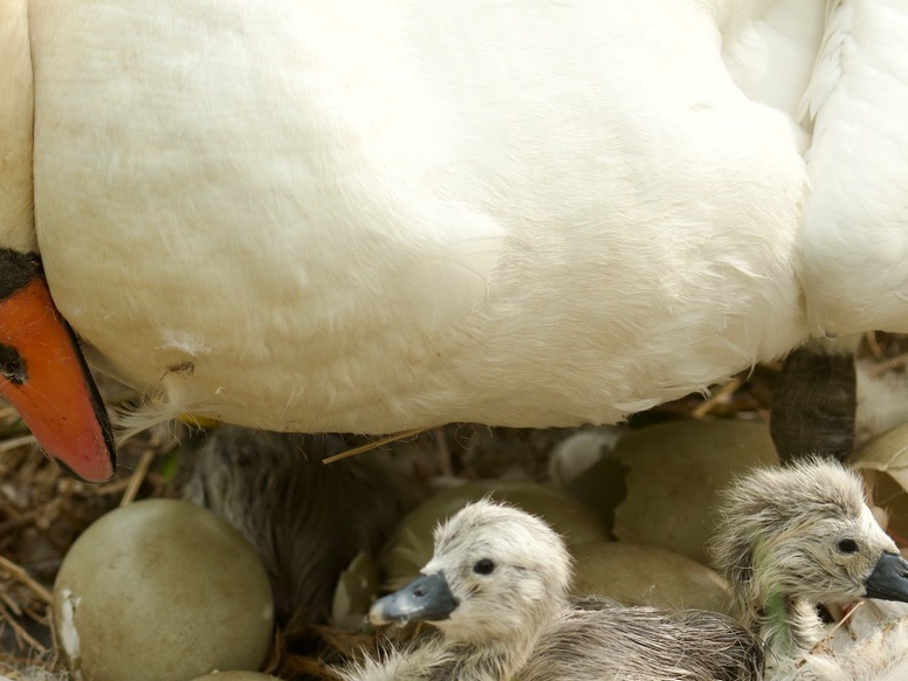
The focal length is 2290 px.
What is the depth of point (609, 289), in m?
0.71
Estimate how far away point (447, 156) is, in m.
0.68
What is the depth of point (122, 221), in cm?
67.2
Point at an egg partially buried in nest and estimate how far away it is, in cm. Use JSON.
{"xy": [160, 599], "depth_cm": 79.5}
